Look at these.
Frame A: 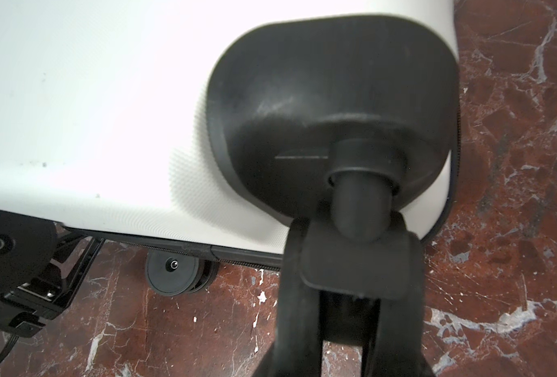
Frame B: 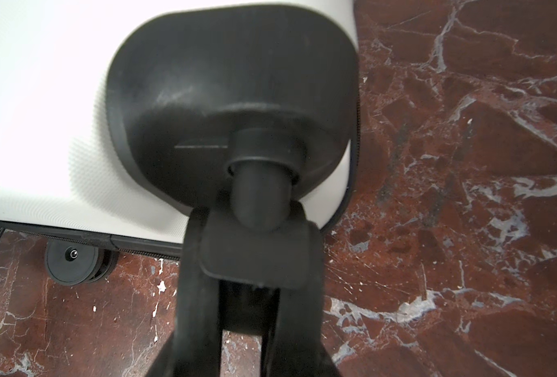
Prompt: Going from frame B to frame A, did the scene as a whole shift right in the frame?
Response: yes

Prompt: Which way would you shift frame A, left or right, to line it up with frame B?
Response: left

